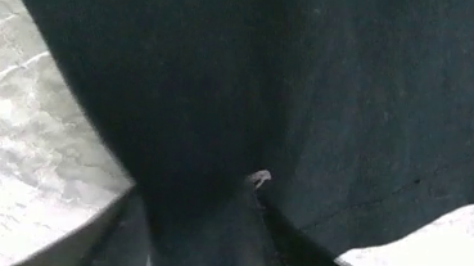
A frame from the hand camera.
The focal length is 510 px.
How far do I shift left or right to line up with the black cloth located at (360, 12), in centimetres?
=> 4.6 cm right.
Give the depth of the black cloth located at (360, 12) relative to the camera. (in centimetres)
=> About 13.9 cm.
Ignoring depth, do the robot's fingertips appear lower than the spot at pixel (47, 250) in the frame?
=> No.
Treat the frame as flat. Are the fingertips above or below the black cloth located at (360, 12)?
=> Below.
